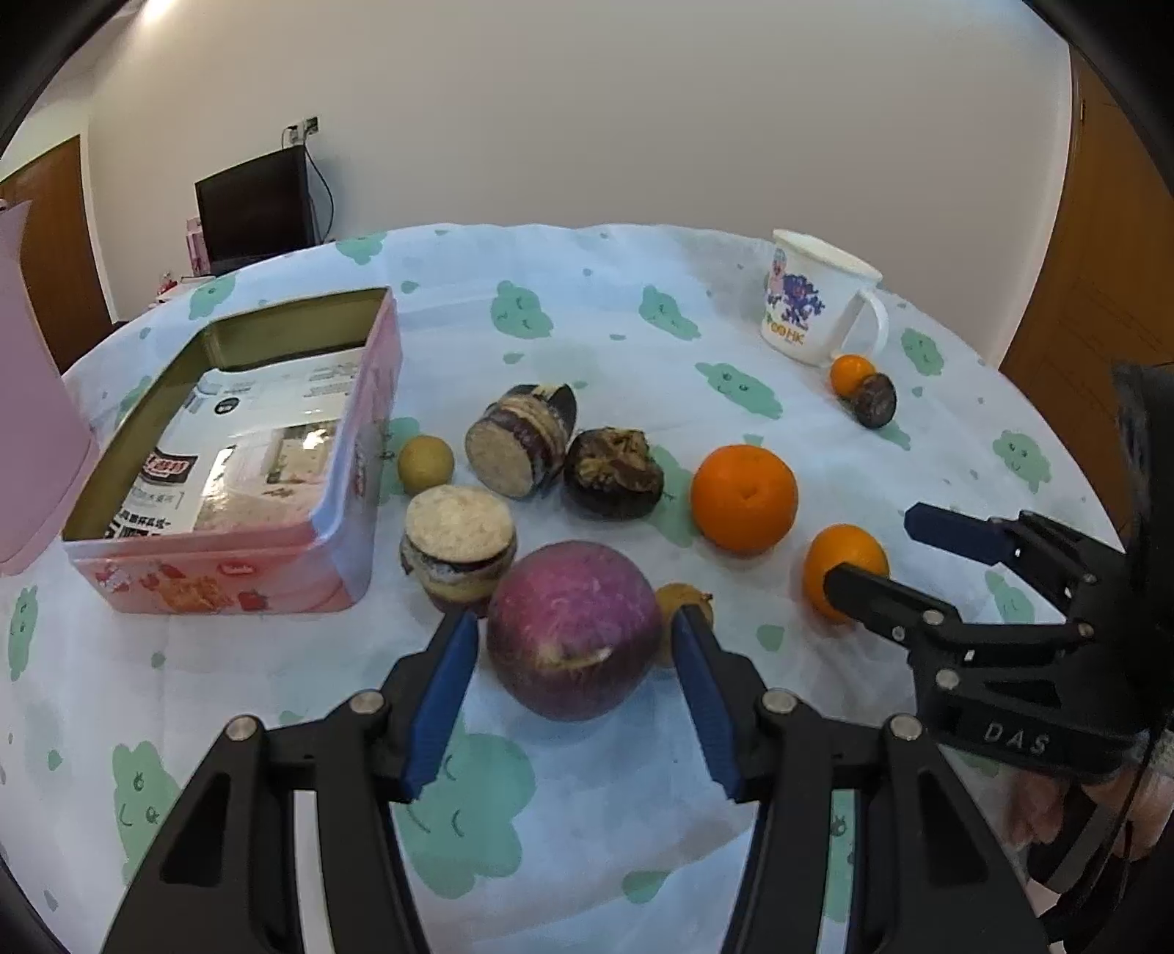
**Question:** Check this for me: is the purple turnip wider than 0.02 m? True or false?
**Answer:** true

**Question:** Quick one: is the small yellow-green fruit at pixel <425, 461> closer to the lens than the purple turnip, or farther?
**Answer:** farther

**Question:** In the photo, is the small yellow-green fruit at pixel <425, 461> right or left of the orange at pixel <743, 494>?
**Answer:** left

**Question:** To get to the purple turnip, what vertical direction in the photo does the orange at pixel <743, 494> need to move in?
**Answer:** down

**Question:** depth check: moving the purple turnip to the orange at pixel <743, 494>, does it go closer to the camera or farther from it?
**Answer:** farther

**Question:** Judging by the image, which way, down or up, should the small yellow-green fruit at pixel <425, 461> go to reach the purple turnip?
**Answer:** down

